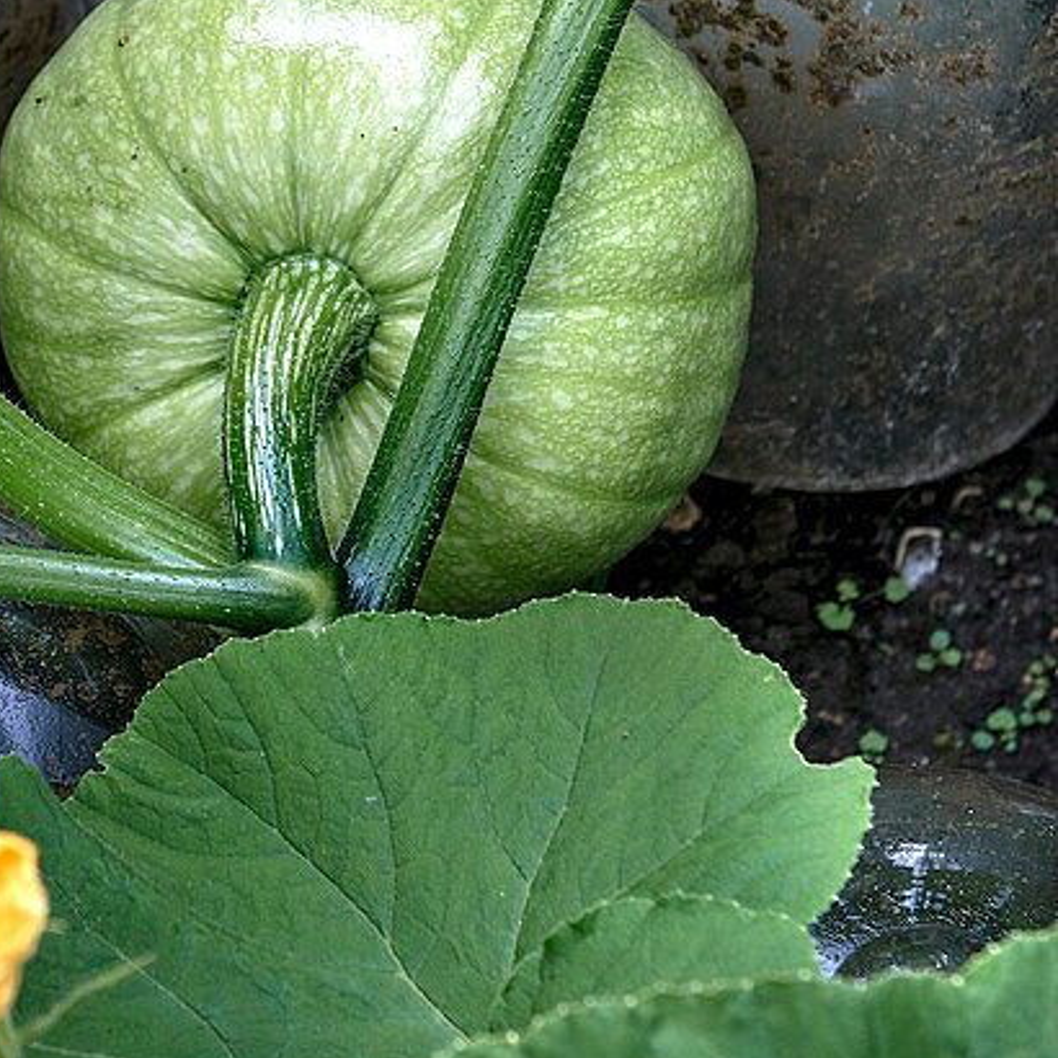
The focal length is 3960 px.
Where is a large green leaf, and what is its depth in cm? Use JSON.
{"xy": [367, 925], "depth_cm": 93.1}
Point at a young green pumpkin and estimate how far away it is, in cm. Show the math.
Position in the image: (375, 194)
Edge pixels: (19, 119), (739, 359)
Size in the image = sqrt((739 - 19)^2 + (359 - 119)^2) = 759 px
Physical size ≈ 21.9 cm
Distance = focal length * physical size / size in the image = 3960 * 21.9 / 759 = 114.3 cm
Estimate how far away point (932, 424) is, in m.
1.303
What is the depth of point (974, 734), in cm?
127.9
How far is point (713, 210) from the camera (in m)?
1.129
